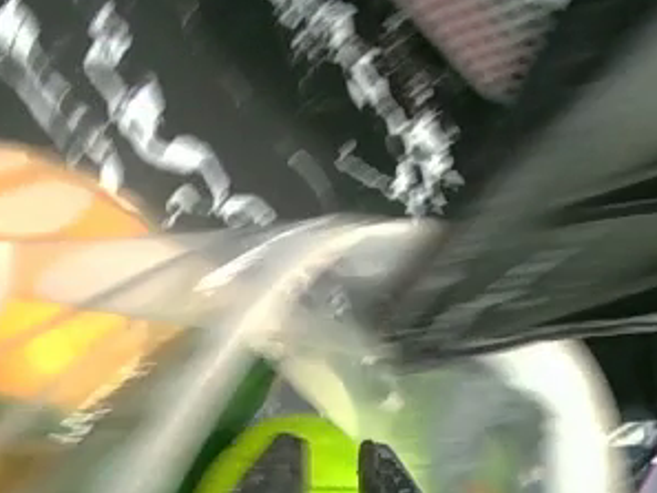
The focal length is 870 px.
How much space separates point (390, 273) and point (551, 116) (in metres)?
0.040

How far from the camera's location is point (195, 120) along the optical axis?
415 millimetres

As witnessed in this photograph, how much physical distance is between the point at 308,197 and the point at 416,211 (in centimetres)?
7.8

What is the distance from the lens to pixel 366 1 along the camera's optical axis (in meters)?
0.510

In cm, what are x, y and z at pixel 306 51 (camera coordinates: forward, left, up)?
(47.1, 1.1, 10.2)

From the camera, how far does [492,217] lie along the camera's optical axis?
134mm

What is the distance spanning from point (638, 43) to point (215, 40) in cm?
33.9

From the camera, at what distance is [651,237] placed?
0.138m

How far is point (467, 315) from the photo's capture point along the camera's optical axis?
14.4 centimetres

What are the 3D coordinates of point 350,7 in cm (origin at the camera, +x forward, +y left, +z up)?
(50.1, -1.3, 13.2)

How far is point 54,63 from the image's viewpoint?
14.76 inches

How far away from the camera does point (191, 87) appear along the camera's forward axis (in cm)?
41.8

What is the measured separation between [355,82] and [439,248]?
1.182 ft

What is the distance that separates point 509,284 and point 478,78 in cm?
42.4

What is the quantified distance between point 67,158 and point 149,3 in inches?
3.60

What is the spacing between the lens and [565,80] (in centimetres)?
12.8

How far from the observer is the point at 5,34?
36.4 centimetres

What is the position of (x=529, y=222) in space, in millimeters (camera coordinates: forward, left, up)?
(135, -31, 4)
